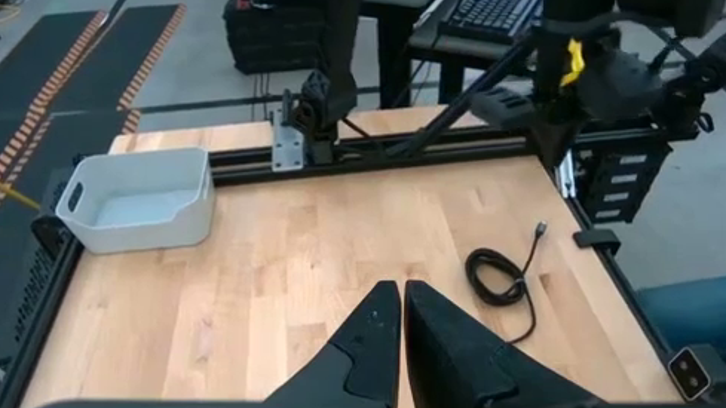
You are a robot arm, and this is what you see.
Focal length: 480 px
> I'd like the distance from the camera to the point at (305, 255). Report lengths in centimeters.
It's about 67 centimeters away.
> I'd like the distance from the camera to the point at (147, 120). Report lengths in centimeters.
It's about 246 centimeters away.
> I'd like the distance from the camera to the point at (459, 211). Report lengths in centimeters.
It's about 72 centimeters away.
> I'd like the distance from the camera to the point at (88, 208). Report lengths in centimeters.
It's about 70 centimeters away.
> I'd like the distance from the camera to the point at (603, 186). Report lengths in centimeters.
It's about 87 centimeters away.
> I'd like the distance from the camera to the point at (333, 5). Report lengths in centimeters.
It's about 59 centimeters away.
